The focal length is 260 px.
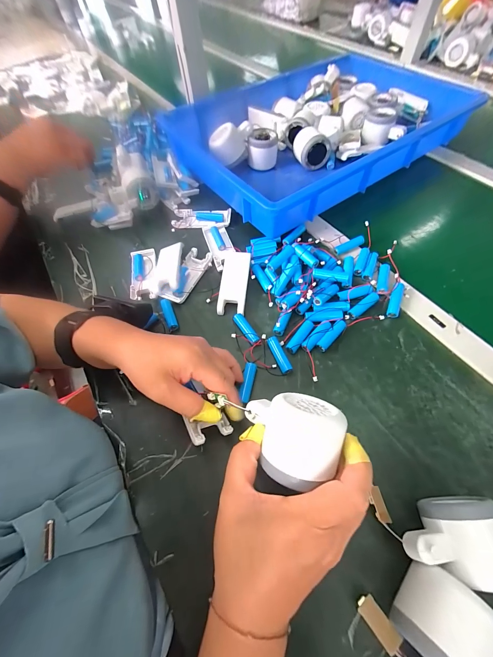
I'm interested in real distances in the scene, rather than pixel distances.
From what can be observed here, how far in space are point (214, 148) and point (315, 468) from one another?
21.20 inches

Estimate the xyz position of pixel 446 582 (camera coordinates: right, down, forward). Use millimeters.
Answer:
(149, 190, 196)

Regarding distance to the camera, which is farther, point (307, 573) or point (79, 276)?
point (79, 276)

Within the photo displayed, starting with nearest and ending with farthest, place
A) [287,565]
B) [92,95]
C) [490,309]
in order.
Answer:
1. [287,565]
2. [490,309]
3. [92,95]

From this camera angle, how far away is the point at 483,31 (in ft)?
2.319

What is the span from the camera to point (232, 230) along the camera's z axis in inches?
18.40

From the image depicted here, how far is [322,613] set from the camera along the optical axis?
22.6 centimetres

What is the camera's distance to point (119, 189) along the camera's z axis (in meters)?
0.474

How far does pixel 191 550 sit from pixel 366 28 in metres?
1.430

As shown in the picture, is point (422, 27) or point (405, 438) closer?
point (405, 438)

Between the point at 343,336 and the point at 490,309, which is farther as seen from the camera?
the point at 490,309

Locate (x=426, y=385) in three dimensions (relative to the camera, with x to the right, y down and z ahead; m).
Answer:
(0.216, 0.068, 0.314)

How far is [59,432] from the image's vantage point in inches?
9.66

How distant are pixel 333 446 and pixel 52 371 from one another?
35.1 cm

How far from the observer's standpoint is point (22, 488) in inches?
7.62

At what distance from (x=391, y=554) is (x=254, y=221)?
44.1cm

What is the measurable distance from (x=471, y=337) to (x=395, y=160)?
32.4 centimetres

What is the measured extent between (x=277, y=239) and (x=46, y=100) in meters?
0.962

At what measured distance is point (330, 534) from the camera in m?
0.164

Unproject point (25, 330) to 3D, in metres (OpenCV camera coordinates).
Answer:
(-0.236, 0.002, 0.280)

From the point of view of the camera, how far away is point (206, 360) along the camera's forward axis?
25.1 centimetres

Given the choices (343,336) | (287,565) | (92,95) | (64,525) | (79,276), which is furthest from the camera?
(92,95)

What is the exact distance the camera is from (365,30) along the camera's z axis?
0.872 meters
